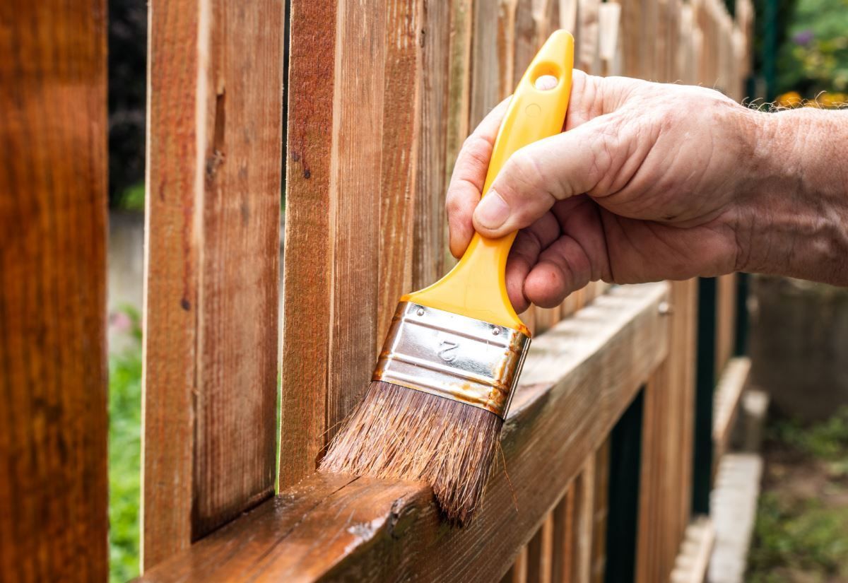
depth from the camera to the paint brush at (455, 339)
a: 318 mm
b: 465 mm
b: 465 mm
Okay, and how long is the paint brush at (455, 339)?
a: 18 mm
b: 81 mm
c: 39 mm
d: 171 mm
d: 171 mm
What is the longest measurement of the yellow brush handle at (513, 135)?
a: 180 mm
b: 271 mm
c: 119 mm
c: 119 mm
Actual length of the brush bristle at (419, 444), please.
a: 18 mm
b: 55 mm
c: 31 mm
b: 55 mm
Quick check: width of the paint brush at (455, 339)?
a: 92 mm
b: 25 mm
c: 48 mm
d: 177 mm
c: 48 mm
